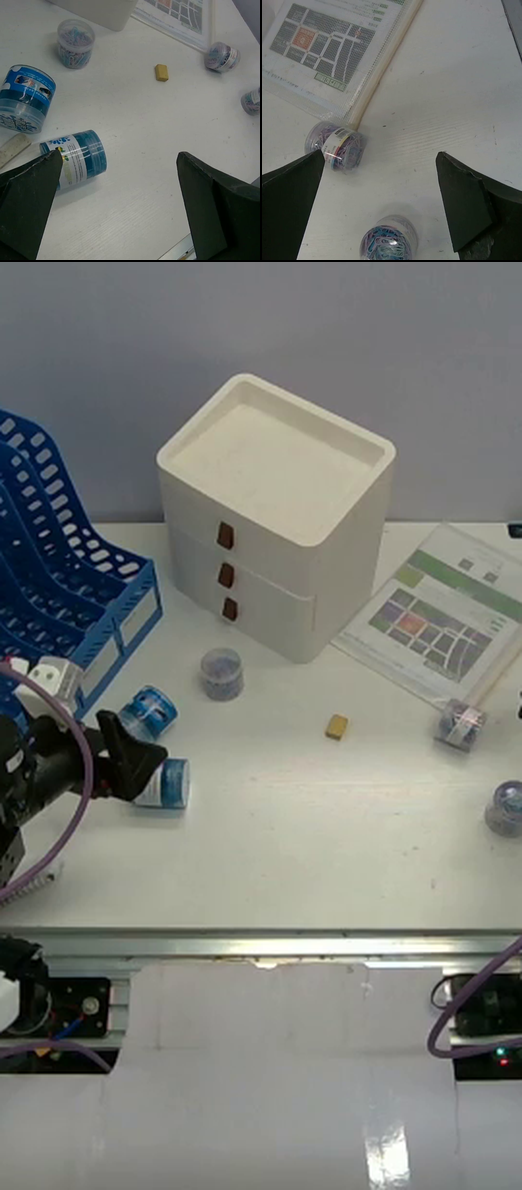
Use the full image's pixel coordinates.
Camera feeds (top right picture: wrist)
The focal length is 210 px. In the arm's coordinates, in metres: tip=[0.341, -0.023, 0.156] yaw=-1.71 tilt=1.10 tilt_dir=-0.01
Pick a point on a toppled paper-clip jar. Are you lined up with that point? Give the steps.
Toppled paper-clip jar: at (336, 145)
Spot straight below the gripper: (409, 165)
Gap right in the image: about -0.077 m
Gap up in the image: about 0.021 m
Image right, in the arm's axes = (cos(yaw), sin(yaw)) = (cos(-1.71), sin(-1.71)) = (-0.139, -0.990)
Image up, in the arm's axes = (-sin(yaw), cos(yaw)) = (0.990, -0.139)
Move = gap right * image right + gap up * image up = -0.077 * (-0.139, -0.990) + 0.021 * (0.990, -0.139) = (0.031, 0.073) m
Goal = tip + move = (0.341, -0.023) + (0.031, 0.073) = (0.372, 0.050) m
Length of the move = sqrt(0.031^2 + 0.073^2) = 0.079 m
Lined up (within 0.02 m)? 0.079 >= 0.02, so no
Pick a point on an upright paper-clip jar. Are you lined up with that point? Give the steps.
Upright paper-clip jar: at (389, 241)
Spot straight below the gripper: (409, 165)
Gap right in the image: about -0.014 m
Gap up in the image: about -0.082 m
Image right, in the arm's axes = (cos(yaw), sin(yaw)) = (cos(-1.71), sin(-1.71)) = (-0.139, -0.990)
Image up, in the arm's axes = (-sin(yaw), cos(yaw)) = (0.990, -0.139)
Move = gap right * image right + gap up * image up = -0.014 * (-0.139, -0.990) + (-0.082) * (0.990, -0.139) = (-0.079, 0.025) m
Goal = tip + move = (0.341, -0.023) + (-0.079, 0.025) = (0.262, 0.002) m
Length of the move = sqrt((-0.079)^2 + 0.025^2) = 0.083 m
Lined up (within 0.02 m)? 0.083 >= 0.02, so no
